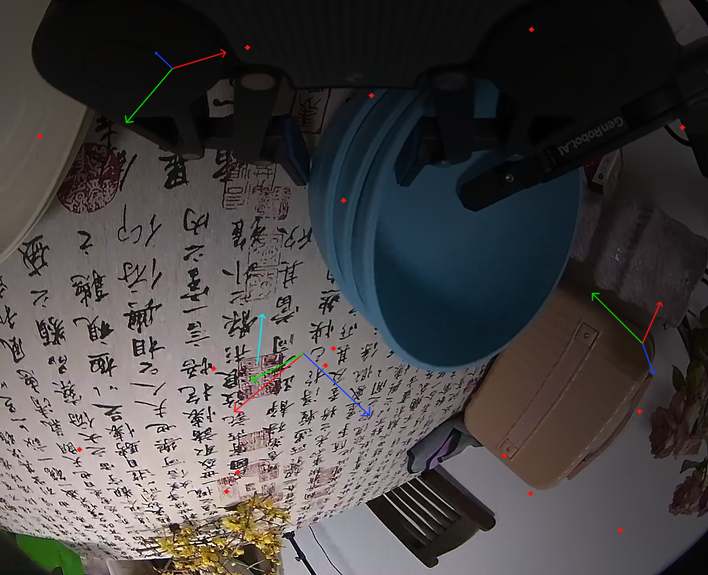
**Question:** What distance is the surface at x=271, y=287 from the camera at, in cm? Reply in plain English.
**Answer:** Somewhere near 21.7 cm.

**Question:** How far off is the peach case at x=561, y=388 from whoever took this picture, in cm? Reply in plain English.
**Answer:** Depth: 37.6 cm.

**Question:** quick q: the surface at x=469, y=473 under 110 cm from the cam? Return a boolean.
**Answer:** true

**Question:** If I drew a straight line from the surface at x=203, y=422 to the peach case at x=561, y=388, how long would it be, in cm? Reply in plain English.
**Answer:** Roughly 45.3 cm.

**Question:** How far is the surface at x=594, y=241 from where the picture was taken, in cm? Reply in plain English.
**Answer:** Close to 34.2 cm.

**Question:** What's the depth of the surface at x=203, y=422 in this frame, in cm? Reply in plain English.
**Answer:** That's 23.4 cm.

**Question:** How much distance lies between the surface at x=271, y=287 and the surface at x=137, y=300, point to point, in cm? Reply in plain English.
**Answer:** roughly 9.0 cm

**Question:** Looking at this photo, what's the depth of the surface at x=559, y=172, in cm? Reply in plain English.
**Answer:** Roughly 12.0 cm from the viewpoint.

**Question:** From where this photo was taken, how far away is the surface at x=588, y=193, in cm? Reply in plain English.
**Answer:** I'd say 36.3 cm.

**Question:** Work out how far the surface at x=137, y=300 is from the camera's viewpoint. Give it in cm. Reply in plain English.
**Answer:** Roughly 16.8 cm.

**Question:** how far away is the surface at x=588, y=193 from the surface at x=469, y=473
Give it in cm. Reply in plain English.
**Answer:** Just about 72.8 cm.

